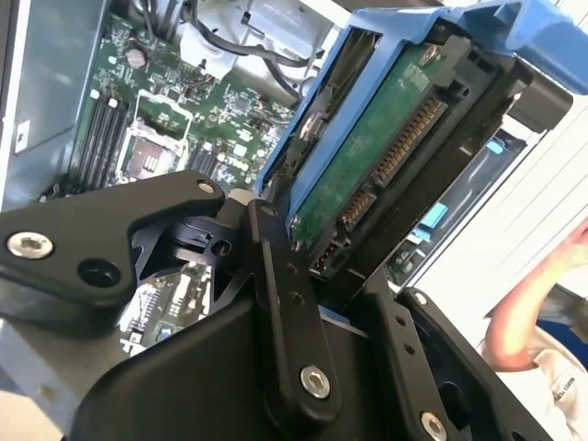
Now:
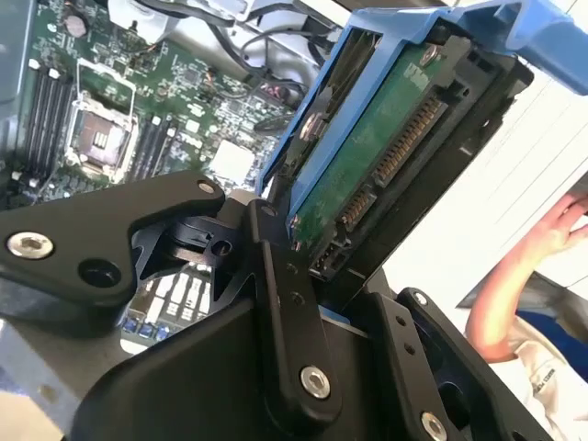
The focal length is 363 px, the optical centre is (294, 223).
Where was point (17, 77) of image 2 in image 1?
[77, 106]
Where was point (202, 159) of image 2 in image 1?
[247, 181]
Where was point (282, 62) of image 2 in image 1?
hidden
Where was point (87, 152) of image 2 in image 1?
[137, 175]
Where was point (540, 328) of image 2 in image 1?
[558, 337]
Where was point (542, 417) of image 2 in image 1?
[563, 425]
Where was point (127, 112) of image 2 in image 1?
[178, 138]
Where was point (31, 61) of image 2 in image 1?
[93, 91]
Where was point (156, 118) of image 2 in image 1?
[207, 144]
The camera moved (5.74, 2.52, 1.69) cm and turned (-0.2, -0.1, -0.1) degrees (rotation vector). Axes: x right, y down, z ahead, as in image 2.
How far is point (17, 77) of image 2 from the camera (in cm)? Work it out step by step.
In image 1: (77, 106)
Lens distortion: small
With the camera's turn undone = (77, 106) rotated by (0.2, 0.1, 0.1) degrees = (78, 104)
Shift in x = 78 - 17 = 61 px
Pixels from centre = 78 - 294 = -216 px
Depth = (focal length · move right - pixels from centre · move ahead) / shift = (363 · 5.74 - (-216) · 1.69) / 61 = (2083.62 - (-365.04)) / 61 = 2448.66 / 61 = 40.1 cm
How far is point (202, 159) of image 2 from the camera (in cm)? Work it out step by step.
In image 1: (247, 181)
Lens distortion: small
With the camera's turn undone = (247, 181) rotated by (0.2, 0.1, 0.1) degrees = (248, 180)
Shift in x = 248 - 202 = 46 px
Pixels from centre = 248 - 294 = -46 px
Depth = (focal length · move right - pixels from centre · move ahead) / shift = (363 · 5.74 - (-46) · 1.69) / 46 = (2083.62 - (-77.74)) / 46 = 2161.36 / 46 = 47.0 cm
